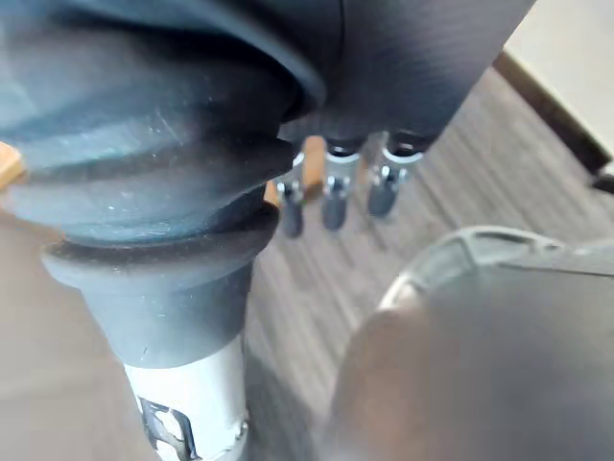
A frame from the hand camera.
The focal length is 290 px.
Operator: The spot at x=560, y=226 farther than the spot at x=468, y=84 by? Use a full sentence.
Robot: Along the optical axis, the spot at x=560, y=226 is offset behind the spot at x=468, y=84 by 40.8 centimetres.
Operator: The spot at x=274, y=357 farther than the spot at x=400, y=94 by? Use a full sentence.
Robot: Along the optical axis, the spot at x=274, y=357 is offset behind the spot at x=400, y=94 by 49.3 centimetres.
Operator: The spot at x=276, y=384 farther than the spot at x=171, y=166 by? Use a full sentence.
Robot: Along the optical axis, the spot at x=276, y=384 is offset behind the spot at x=171, y=166 by 50.5 centimetres.
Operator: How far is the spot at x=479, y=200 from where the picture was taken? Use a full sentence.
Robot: The estimated depth of the spot at x=479, y=200 from the camera is 53.4 centimetres.
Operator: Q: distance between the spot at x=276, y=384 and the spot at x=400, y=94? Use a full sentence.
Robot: From the spot at x=276, y=384 to the spot at x=400, y=94 it is 57.3 centimetres.
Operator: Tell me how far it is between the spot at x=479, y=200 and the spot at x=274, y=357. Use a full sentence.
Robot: The Euclidean distance from the spot at x=479, y=200 to the spot at x=274, y=357 measures 48.3 centimetres.
